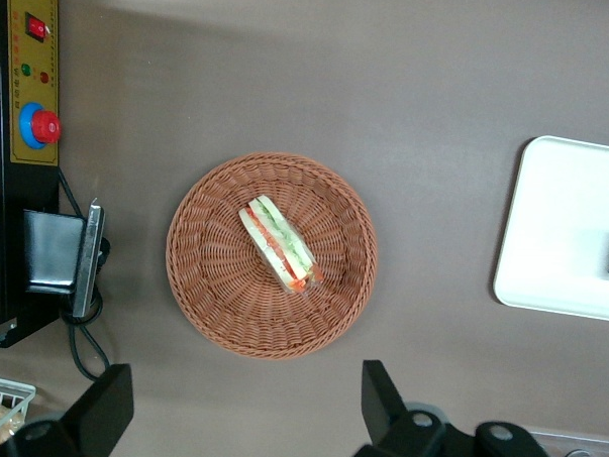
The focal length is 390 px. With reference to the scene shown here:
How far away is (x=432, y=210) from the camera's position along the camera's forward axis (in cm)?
59.6

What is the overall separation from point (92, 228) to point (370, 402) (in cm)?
48.8

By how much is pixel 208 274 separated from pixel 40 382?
0.326m

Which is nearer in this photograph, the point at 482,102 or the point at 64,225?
the point at 64,225

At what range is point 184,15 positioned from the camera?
0.555 m

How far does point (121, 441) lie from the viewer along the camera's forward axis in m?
0.621

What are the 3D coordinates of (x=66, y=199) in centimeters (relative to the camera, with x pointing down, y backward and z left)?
(-4.3, -57.1, 35.1)

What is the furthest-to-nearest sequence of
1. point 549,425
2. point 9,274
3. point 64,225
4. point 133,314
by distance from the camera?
point 549,425 > point 133,314 > point 64,225 > point 9,274

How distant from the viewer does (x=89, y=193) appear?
22.67 inches

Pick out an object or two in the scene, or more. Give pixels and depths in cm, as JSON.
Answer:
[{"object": "tray", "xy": [567, 221], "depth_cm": 60.1}, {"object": "sandwich", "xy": [278, 242], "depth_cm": 49.8}, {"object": "tabletop", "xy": [431, 79], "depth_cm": 57.5}, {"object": "basket", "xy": [203, 312], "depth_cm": 56.2}]

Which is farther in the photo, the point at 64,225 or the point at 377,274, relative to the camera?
the point at 377,274

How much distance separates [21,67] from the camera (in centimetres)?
46.5

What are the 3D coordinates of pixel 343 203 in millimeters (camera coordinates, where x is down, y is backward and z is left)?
(-35, -547, -55)

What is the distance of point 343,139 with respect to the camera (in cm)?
58.1

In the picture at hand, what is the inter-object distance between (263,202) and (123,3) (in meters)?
0.342

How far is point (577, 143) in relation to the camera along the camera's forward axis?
1.933 feet

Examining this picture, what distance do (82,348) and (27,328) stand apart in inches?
4.26

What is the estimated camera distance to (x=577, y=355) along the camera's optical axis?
0.628 metres
